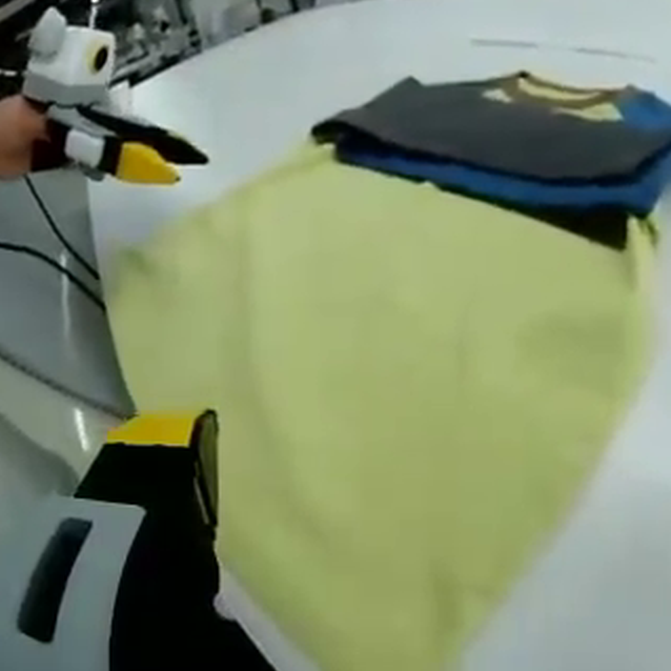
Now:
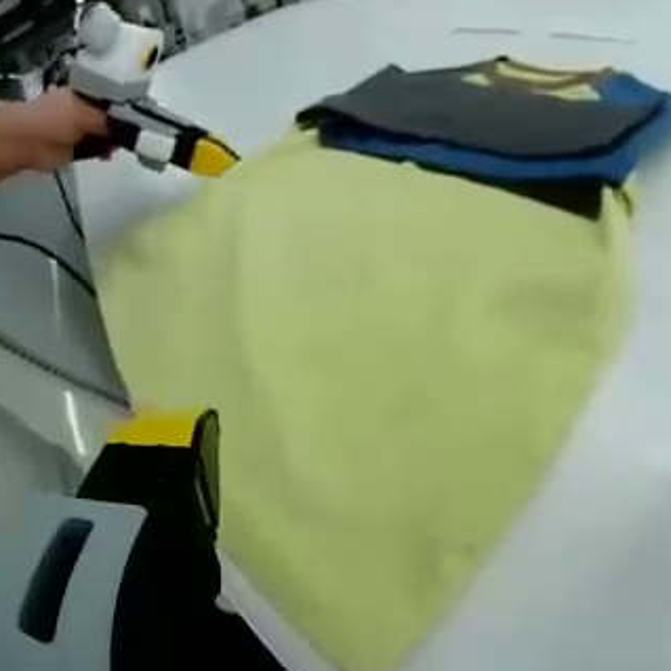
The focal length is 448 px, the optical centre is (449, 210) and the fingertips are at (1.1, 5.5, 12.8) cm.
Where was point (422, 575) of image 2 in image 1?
[436, 610]
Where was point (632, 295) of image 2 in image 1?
[656, 327]
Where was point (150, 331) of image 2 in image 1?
[159, 351]
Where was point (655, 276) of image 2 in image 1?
out of view
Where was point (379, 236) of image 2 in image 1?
[397, 262]
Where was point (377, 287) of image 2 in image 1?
[394, 315]
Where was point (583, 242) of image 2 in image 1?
[608, 274]
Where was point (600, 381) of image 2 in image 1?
[624, 417]
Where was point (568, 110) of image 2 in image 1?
[591, 131]
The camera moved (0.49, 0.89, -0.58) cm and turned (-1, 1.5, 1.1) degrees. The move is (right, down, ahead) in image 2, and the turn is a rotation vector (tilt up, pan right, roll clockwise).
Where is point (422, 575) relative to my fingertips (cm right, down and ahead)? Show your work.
In image 1: (436, 610)
Lens distortion: too large to triangulate
Depth ≈ 9.9 cm
Right of the camera ≈ -0.8 cm
Down from the camera ≈ 10.7 cm
From the fingertips = (right, down, depth) − fingertips = (-0.8, 10.7, 9.9) − (1.1, 5.5, 12.8) = (-1.9, 5.2, -2.9) cm
Between the fingers? no
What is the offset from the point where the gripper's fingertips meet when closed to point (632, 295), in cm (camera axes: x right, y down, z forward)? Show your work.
In image 1: (656, 327)
Lens distortion: too large to triangulate
Depth ≈ 17.1 cm
Right of the camera ≈ 7.5 cm
Down from the camera ≈ 3.5 cm
From the fingertips = (right, down, depth) − fingertips = (7.5, 3.5, 17.1) − (1.1, 5.5, 12.8) = (6.4, -2.0, 4.3) cm
Between the fingers? no
